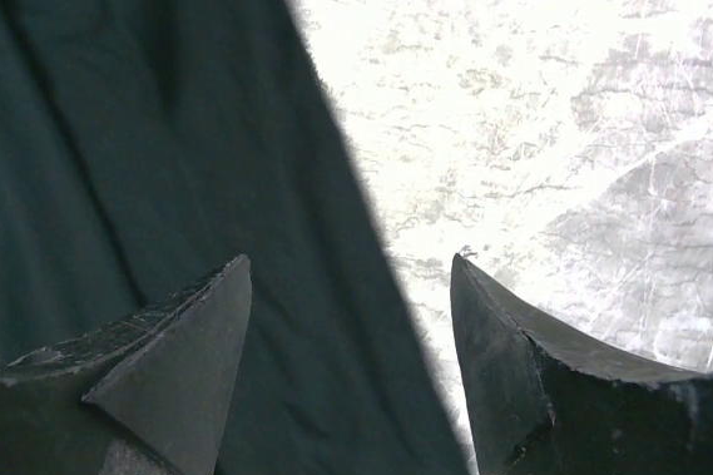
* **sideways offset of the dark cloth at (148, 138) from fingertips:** 5.1 inches to the left
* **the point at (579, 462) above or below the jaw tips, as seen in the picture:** below
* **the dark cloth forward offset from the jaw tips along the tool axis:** 5.7 inches
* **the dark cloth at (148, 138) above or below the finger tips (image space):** above
